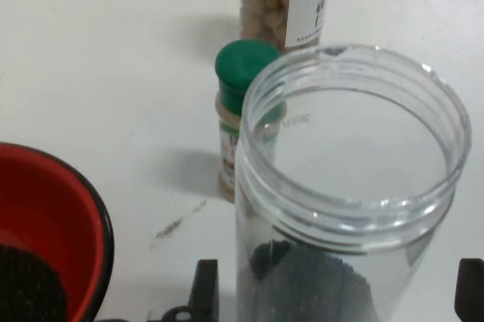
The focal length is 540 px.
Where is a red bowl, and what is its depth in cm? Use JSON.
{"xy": [28, 201], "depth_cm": 30.6}
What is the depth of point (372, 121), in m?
0.157
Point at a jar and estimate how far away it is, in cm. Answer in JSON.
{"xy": [342, 207], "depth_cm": 13.0}
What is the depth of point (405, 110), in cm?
15.8
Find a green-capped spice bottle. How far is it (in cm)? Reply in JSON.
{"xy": [242, 58], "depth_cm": 27.7}
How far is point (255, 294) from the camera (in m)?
0.190
